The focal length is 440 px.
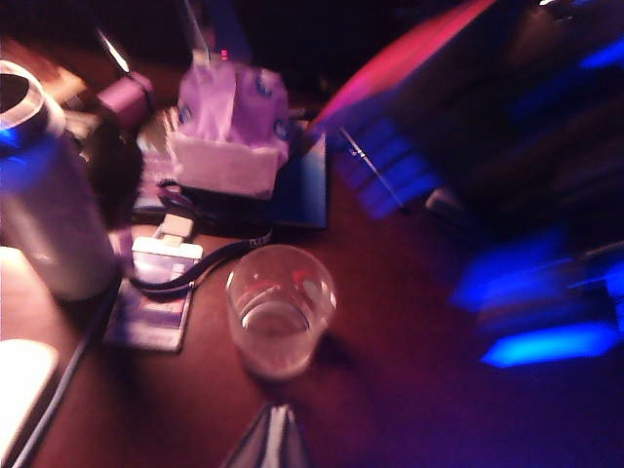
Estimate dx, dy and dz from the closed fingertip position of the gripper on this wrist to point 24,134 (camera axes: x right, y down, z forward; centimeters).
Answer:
(-15.4, -9.4, 15.0)

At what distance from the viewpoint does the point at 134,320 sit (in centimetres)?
38.0

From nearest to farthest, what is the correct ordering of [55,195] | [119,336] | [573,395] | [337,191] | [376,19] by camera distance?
[55,195], [119,336], [573,395], [337,191], [376,19]

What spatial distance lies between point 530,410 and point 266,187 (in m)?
0.32

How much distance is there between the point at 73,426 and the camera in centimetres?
33.1

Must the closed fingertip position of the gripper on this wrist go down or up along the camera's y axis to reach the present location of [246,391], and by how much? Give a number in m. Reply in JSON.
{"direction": "down", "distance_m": 0.091}

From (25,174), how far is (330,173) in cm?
32.0

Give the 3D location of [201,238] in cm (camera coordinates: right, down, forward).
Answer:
(-11.9, 0.3, 44.1)

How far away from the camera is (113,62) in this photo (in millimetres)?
557

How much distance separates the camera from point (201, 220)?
0.44m

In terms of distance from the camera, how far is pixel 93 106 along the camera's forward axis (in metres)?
0.51

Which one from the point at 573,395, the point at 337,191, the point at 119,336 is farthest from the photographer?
the point at 337,191

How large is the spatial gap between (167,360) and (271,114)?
0.26 meters

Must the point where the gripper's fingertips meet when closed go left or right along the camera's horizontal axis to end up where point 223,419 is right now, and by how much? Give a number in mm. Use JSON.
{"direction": "left", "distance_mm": 67}

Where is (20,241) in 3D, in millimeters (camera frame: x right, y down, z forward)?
(-207, 4, 307)

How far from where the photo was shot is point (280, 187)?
0.48 m

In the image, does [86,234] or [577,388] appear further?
[577,388]

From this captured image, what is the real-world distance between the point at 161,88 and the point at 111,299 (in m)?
0.29

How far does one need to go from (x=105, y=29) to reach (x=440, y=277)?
20.07 inches

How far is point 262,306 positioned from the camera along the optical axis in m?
0.41

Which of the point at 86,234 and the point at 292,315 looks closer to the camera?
the point at 86,234

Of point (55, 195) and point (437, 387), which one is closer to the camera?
point (55, 195)

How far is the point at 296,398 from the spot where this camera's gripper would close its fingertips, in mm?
290

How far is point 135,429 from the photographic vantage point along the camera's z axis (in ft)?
1.10

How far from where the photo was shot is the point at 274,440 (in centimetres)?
8.3

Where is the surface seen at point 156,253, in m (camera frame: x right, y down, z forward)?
(-0.154, 0.018, 0.417)

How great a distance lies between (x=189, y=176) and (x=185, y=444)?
0.767 feet
